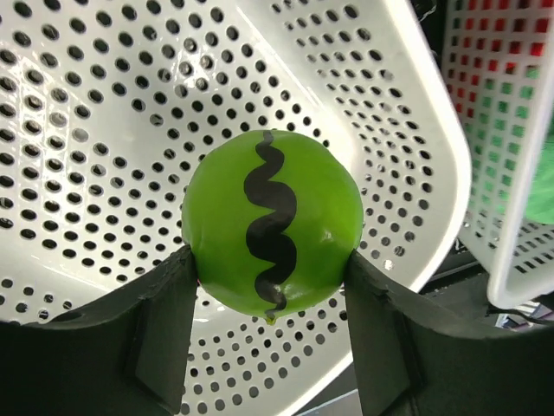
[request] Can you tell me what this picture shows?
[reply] A dark two-fingered gripper holds a shiny green rounded object with a wavy dark stripe above a white basket full of holes, with another white basket off to the right.
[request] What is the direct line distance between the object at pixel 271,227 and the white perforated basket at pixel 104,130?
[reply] roughly 121 millimeters
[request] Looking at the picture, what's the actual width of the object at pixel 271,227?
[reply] 70 millimeters, roughly.
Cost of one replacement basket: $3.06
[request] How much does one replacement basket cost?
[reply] $3.06
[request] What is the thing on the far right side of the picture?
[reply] It's part of another white basket with holes in its sides.
